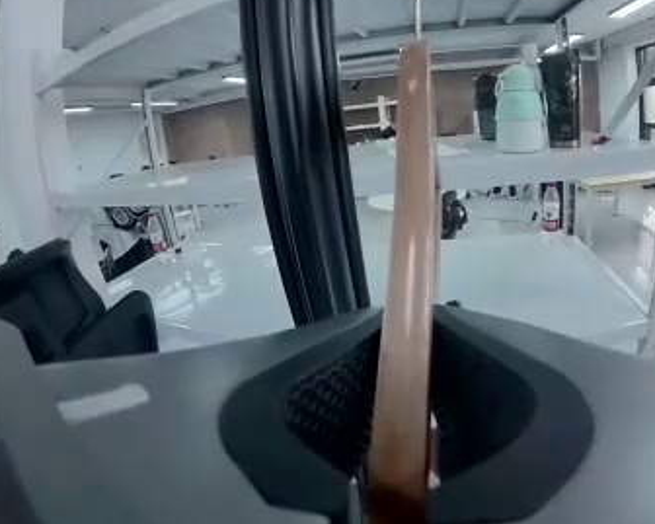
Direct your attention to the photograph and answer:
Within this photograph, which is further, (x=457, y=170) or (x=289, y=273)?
(x=457, y=170)

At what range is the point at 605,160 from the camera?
31.2 cm

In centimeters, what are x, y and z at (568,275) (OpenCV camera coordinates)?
(67.9, 8.6, 69.1)

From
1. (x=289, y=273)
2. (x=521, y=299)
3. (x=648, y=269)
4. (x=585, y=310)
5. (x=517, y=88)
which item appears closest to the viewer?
(x=289, y=273)

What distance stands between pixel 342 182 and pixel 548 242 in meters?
1.052

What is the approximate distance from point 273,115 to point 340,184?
0.051 metres

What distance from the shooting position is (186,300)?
1.082 meters

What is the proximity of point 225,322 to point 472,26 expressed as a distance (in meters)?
1.262

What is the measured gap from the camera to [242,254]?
4.613ft

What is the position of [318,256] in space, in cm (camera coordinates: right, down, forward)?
(-0.5, -0.3, 17.0)

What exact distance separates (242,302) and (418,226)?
0.998m

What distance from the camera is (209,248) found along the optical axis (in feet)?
5.023

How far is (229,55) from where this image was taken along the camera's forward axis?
995 mm

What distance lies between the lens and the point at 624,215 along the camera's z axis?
2535 mm

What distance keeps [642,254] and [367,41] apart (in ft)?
10.353

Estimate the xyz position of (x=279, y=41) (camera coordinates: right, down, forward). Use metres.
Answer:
(-0.030, -0.102, 0.121)

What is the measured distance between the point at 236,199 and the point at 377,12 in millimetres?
660

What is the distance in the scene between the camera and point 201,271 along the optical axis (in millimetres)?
1300

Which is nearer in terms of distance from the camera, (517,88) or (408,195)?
(408,195)

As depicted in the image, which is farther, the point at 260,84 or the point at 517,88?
the point at 517,88

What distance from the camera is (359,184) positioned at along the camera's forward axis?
1.636 ft

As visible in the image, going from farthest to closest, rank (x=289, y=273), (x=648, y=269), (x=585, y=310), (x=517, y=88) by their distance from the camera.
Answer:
(x=648, y=269), (x=585, y=310), (x=517, y=88), (x=289, y=273)

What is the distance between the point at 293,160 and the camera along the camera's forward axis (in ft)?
0.483
